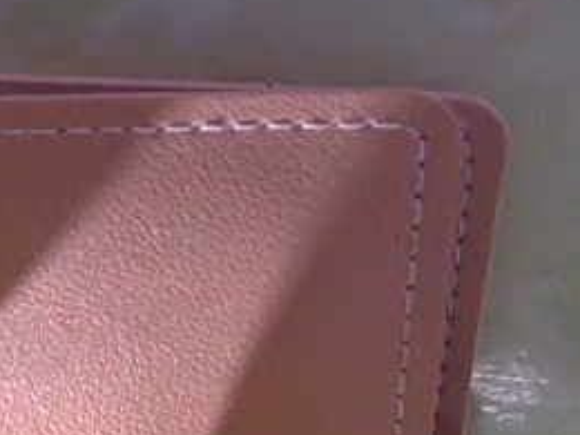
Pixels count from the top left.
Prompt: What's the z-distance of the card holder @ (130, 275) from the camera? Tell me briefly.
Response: The card holder @ (130, 275) appears at a camera distance of 79 mm.

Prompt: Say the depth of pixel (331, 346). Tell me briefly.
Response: From where the picture was taken, pixel (331, 346) is about 83 mm away.

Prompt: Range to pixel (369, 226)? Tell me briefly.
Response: Along the camera's viewing axis, pixel (369, 226) is 80 mm out.

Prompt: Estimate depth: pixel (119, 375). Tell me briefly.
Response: Pixel (119, 375) appears at a camera distance of 83 mm.

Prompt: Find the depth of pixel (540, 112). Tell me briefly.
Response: Along the camera's viewing axis, pixel (540, 112) is 93 mm out.

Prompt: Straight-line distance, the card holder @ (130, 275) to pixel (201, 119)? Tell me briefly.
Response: The actual distance between the card holder @ (130, 275) and pixel (201, 119) is close to 16 mm.

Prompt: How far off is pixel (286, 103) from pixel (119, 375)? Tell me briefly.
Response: The actual distance between pixel (119, 375) and pixel (286, 103) is close to 31 mm.

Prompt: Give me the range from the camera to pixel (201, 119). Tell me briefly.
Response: The z-distance from the camera to pixel (201, 119) is 75 mm.

